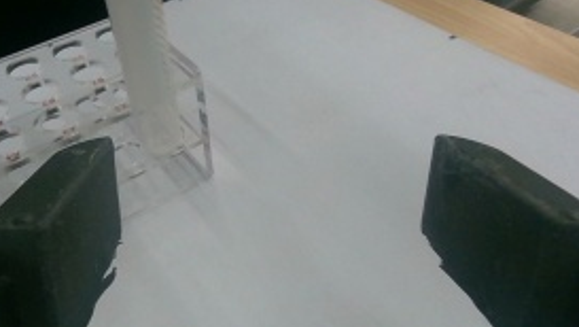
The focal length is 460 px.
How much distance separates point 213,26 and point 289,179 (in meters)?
0.179

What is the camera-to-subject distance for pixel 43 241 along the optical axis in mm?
64

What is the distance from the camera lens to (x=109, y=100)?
19.8 cm

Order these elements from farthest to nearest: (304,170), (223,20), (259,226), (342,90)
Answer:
1. (223,20)
2. (342,90)
3. (304,170)
4. (259,226)

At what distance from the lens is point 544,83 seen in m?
0.328

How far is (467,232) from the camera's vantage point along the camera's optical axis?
0.301ft

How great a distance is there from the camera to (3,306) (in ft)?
0.210

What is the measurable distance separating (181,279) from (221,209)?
0.046m

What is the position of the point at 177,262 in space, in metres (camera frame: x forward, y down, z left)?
(0.222, 0.049, 0.056)

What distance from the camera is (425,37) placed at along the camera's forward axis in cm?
36.7

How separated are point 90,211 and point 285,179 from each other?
184 millimetres

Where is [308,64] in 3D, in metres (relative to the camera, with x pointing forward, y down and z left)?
(0.341, -0.072, -0.013)

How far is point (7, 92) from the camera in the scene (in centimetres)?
19.9

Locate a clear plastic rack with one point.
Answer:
(3, 145)

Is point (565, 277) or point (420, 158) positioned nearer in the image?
point (565, 277)

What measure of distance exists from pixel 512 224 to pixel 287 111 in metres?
0.230

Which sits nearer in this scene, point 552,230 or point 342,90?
point 552,230

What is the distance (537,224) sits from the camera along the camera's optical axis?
2.98 inches
